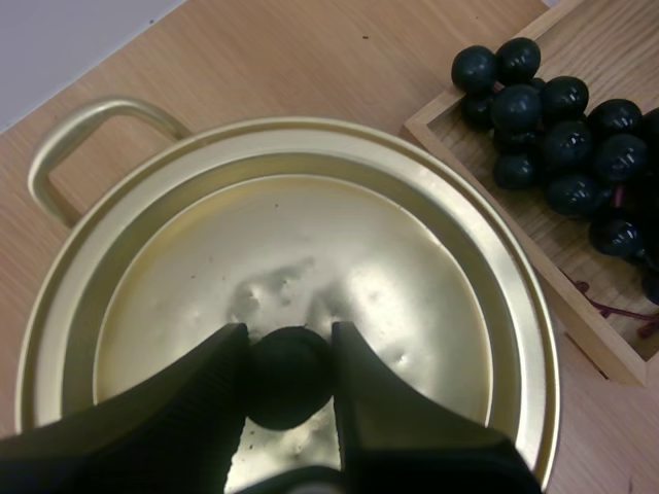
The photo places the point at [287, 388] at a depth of 4.5 in.
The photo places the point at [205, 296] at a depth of 5.3 in.
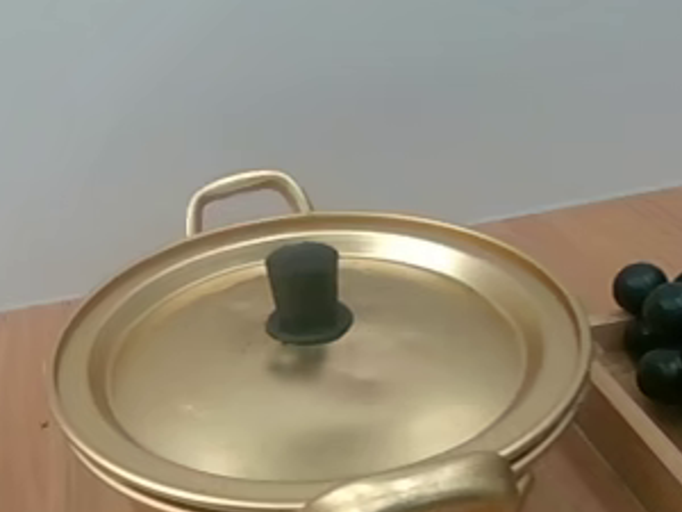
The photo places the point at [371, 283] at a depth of 12.5 in.
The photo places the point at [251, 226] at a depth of 14.1 in.
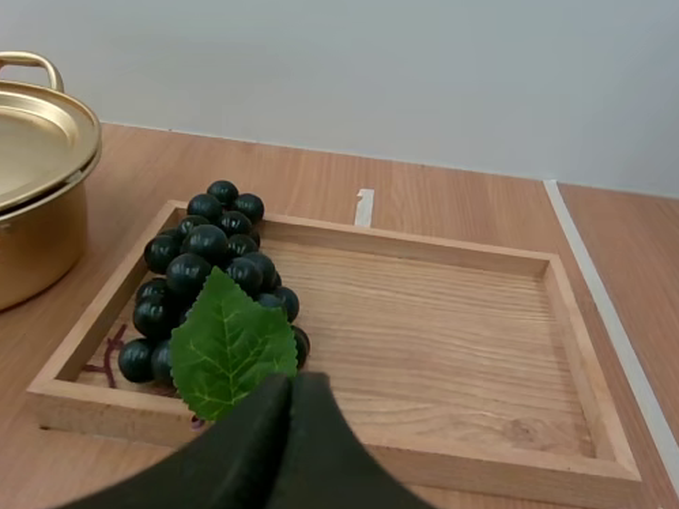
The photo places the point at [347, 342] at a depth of 11.1 in.
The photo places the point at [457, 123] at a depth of 17.8 in.
